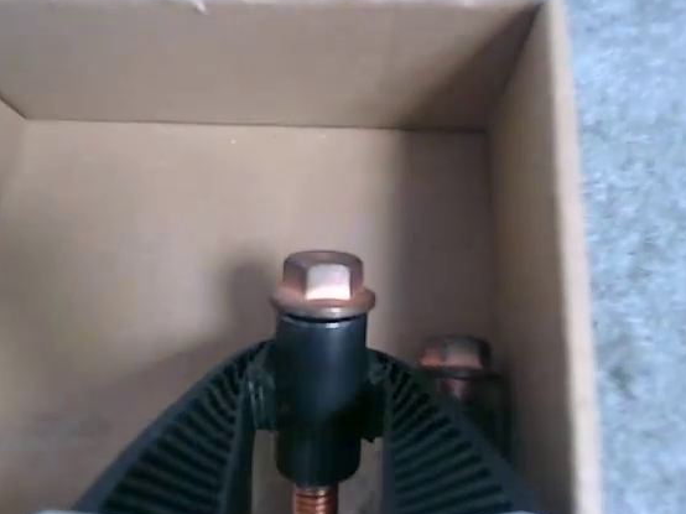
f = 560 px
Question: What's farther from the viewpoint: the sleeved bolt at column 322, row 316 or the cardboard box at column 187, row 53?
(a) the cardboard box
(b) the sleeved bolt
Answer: (a)

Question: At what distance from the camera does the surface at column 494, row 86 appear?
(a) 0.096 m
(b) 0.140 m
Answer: (b)

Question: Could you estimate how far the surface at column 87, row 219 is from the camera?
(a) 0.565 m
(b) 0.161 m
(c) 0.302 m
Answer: (b)

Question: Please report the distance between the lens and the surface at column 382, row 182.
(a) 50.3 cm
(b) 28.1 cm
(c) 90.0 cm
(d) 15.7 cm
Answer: (d)

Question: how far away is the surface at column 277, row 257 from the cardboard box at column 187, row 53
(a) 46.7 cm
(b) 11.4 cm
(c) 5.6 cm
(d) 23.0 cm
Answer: (c)

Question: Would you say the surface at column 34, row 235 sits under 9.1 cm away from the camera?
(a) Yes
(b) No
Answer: (b)

